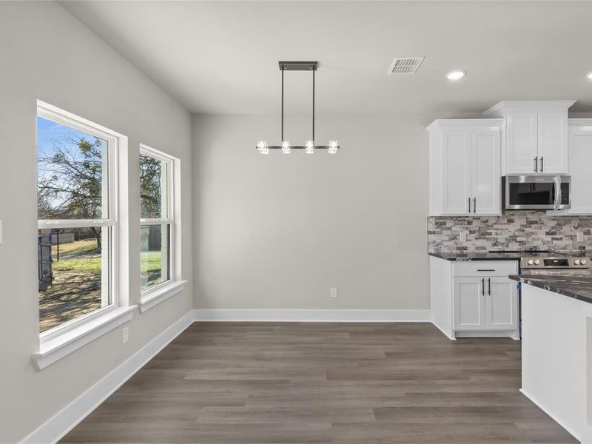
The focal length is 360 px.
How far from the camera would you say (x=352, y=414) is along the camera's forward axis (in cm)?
245

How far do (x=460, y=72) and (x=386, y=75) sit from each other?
67 cm

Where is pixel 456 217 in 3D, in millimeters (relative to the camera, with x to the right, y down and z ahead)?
(2083, -52, 4543)

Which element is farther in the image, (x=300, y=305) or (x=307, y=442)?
(x=300, y=305)

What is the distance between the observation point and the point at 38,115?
7.57ft

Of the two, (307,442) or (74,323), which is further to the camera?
(74,323)

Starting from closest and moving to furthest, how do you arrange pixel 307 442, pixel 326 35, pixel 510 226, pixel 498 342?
1. pixel 307 442
2. pixel 326 35
3. pixel 498 342
4. pixel 510 226

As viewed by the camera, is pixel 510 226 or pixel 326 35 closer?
pixel 326 35

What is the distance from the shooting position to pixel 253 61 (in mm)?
3067

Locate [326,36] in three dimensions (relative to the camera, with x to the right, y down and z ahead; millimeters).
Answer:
(227, -1355, 2612)

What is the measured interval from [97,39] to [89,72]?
0.30 metres

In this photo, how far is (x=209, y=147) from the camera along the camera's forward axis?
4753mm

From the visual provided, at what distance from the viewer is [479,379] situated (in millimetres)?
2919

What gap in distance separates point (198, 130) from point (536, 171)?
13.8 feet

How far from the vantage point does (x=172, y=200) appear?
4405mm

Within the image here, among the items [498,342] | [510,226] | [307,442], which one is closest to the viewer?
[307,442]

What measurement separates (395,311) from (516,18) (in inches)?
135

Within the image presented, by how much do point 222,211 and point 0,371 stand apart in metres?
3.09

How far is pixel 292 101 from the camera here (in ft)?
13.4

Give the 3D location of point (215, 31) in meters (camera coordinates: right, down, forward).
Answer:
(-0.57, -1.36, 2.59)

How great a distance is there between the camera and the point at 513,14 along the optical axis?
230 cm

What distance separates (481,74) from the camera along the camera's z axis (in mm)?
3281

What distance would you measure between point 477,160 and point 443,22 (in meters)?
2.20
